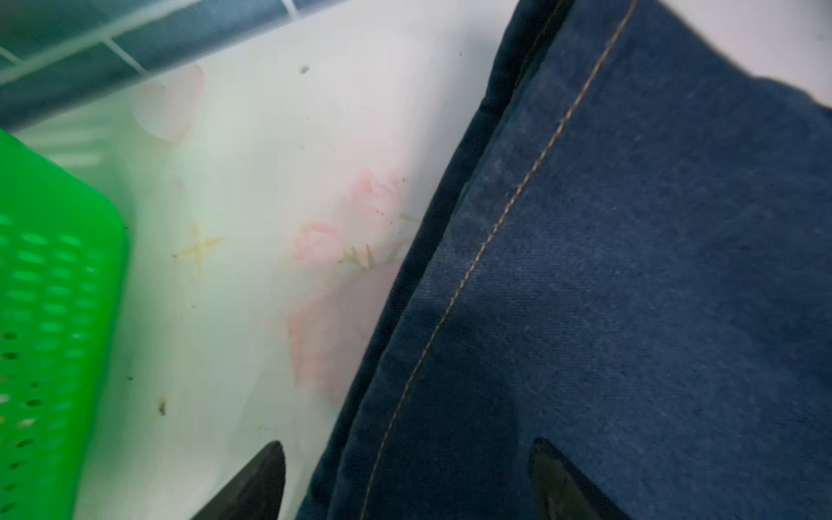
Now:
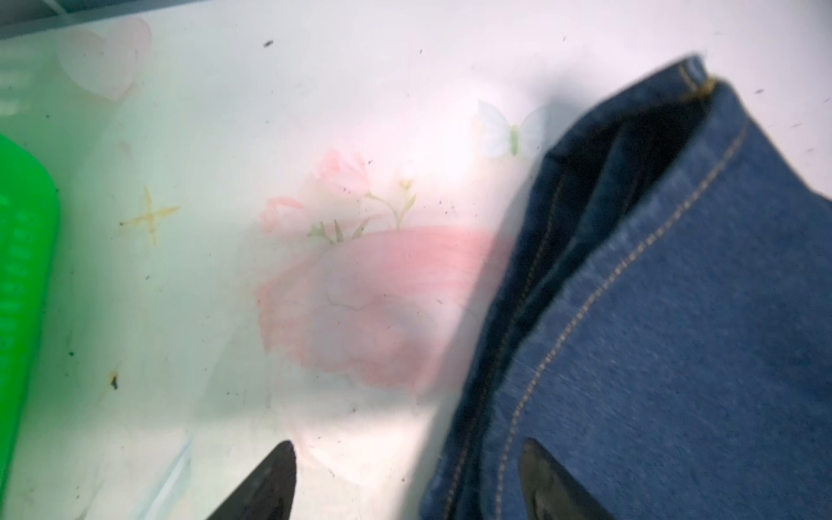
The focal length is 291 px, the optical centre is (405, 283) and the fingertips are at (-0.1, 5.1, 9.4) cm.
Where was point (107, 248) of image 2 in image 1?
[162, 279]
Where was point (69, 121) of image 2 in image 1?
[138, 164]
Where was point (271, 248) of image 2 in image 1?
[303, 276]
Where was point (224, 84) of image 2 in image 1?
[264, 115]
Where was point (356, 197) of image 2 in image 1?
[390, 219]
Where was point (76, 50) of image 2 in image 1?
[146, 100]
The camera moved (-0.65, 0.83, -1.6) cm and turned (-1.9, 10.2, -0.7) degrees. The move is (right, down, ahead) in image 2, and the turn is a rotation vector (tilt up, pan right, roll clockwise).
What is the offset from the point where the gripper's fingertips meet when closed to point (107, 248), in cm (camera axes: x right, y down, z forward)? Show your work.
Match in image 1: (162, 279)
Lens distortion: small
With the camera's turn undone = (162, 279) rotated by (1.9, -10.2, 0.7) degrees = (57, 264)
Shift in x = 57 - 107 = -50 px
Pixels from centre = 57 - 405 = -348 px
Depth = (focal length * move right - pixels from centre * move ahead) / shift = (291 * (-0.65) - (-348) * (-1.6)) / (-50) = (-189.15 - 556.8) / (-50) = -745.95 / (-50) = 14.9 cm
Right of the camera = (x - centre x) * depth / focal length = (107 - 405) * 14.9 / 291 = -15.3 cm
Down from the camera = (y - centre y) * depth / focal length = (248 - 283) * 14.9 / 291 = -1.8 cm
Offset = (right, down, depth) - fingertips = (-15.3, -1.8, 14.9) - (-0.1, 5.1, 9.4) = (-15.2, -6.9, 5.5) cm
Is that point where the fingertips would close? no
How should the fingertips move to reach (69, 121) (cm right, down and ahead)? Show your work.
Match in image 1: (138, 164)
Lens distortion: small
With the camera's turn undone = (138, 164) rotated by (1.9, -10.2, 0.7) degrees = (18, 120)
Shift in x = 18 - 69 = -51 px
Pixels from centre = 18 - 405 = -387 px
Depth = (focal length * move right - pixels from centre * move ahead) / shift = (291 * (-0.65) - (-387) * (-1.6)) / (-51) = (-189.15 - 619.2) / (-51) = -808.35 / (-51) = 15.8 cm
Right of the camera ≈ -18.1 cm
Down from the camera ≈ -8.3 cm
Offset = (right, down, depth) - fingertips = (-18.1, -8.3, 15.8) - (-0.1, 5.1, 9.4) = (-18.0, -13.4, 6.4) cm
Is that point where the fingertips would close? no
